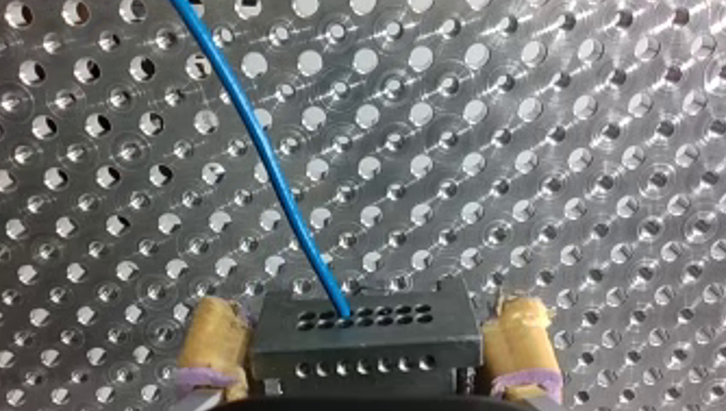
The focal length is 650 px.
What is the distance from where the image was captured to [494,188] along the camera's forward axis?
0.271 m

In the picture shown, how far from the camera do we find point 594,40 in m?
0.250

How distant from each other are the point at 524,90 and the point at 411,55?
0.152 feet

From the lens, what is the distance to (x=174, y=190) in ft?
0.858

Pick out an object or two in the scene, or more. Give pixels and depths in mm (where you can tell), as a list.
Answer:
- blue cable (272, 181)
- perforated counter (605, 114): 262 mm

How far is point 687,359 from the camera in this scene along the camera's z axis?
303 mm

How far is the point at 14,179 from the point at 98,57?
0.062 meters

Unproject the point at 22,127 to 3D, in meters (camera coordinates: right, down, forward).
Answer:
(-0.130, -0.030, 0.251)

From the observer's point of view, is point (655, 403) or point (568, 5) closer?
point (568, 5)

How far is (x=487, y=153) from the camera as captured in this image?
0.868 feet

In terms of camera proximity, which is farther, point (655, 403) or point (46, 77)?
point (655, 403)

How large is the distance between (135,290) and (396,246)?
112 millimetres

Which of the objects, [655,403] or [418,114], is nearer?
[418,114]

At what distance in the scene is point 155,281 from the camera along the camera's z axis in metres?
0.276

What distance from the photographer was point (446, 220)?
275mm

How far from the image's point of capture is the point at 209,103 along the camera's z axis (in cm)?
24.9

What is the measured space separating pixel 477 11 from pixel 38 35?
0.524 feet

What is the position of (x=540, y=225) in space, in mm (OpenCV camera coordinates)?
(75, 8, 277)
